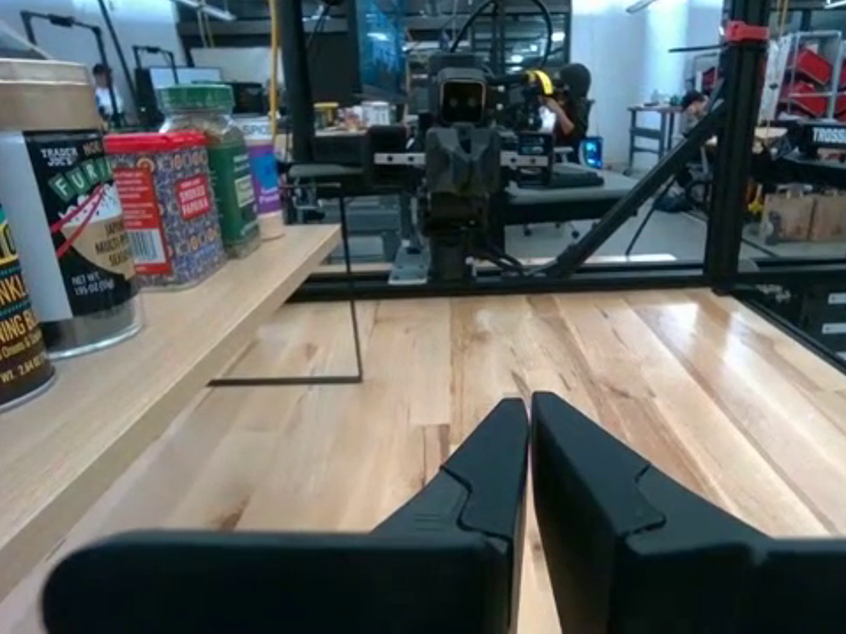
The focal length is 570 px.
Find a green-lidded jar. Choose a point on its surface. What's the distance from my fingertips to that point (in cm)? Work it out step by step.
Where the fingertips would meet: at (534, 421), depth ≈ 11.0 cm
Green-lidded jar: at (196, 105), depth ≈ 36.0 cm
Ahead = object depth - fingertip depth = 36.0 - 11.0 = 25.0 cm
Right of the fingertips ≈ -19.0 cm
Down from the fingertips ≈ -15.6 cm
Distance = √(ahead² + right² + down²) = √(25.0² + (-19.0)² + (-15.6)²) = 35.1 cm
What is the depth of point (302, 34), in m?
1.020
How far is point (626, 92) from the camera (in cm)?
491.3
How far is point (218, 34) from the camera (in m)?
4.170
